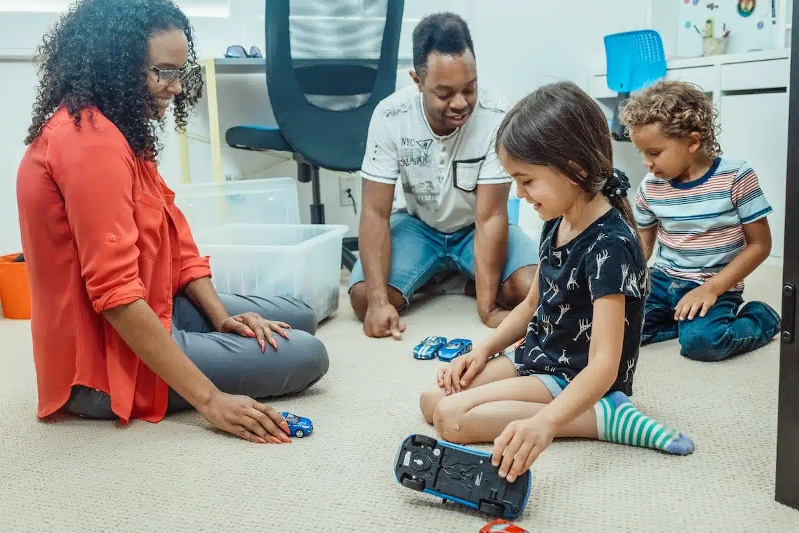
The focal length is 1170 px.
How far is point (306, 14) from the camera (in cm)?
310.3
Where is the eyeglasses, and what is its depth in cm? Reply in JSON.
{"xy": [174, 73], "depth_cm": 218.8}
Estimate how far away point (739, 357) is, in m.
2.52
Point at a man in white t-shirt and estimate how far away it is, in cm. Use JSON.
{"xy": [439, 190], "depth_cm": 292.6}
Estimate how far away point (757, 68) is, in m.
3.48
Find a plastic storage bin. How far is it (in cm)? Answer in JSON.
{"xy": [277, 260], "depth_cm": 277.1}
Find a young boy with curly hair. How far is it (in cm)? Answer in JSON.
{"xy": [698, 228], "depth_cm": 258.9}
